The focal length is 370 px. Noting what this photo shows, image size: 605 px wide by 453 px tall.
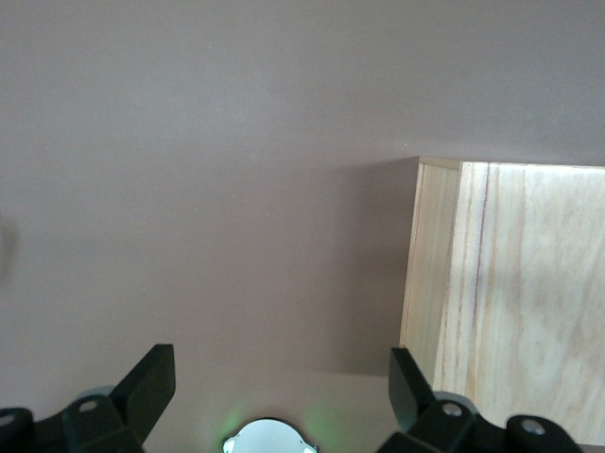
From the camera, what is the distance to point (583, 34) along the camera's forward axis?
1.779 feet

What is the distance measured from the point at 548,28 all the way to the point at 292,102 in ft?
1.310

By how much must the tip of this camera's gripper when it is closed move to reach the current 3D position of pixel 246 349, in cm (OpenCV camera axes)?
(-10.3, 16.7, 53.8)

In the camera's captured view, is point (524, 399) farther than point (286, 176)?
No

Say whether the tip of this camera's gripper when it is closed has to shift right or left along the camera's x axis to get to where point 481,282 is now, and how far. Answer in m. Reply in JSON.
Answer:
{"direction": "right", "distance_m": 0.213}

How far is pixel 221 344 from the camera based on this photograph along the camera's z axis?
0.704 meters

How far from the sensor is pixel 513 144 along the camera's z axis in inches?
22.95

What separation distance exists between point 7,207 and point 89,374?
0.363m

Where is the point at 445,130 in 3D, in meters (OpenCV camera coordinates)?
(0.225, -0.161, 0.586)

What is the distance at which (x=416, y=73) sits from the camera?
0.570 m

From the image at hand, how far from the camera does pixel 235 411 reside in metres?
0.736

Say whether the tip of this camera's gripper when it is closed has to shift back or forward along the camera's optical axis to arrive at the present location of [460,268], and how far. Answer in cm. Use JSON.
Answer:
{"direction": "forward", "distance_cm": 25.3}

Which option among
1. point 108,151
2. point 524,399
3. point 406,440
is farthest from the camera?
point 108,151

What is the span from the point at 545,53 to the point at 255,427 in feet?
2.705

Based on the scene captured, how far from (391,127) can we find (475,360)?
36.3cm

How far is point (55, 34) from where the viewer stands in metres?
0.598

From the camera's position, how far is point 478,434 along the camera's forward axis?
10.2 centimetres

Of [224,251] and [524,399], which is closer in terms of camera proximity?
[524,399]

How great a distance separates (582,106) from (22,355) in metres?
1.121

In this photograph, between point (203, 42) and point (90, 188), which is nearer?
point (203, 42)

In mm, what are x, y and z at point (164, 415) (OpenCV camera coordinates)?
(-293, 384, 752)

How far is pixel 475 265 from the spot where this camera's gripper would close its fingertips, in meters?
0.324

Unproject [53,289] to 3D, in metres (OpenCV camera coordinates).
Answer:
(-0.490, 0.114, 0.705)

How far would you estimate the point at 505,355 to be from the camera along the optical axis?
438 mm

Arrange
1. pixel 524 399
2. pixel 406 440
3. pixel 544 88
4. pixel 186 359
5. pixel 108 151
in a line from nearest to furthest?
pixel 406 440
pixel 524 399
pixel 544 88
pixel 108 151
pixel 186 359

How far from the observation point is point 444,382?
450 mm

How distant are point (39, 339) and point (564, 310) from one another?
904 mm
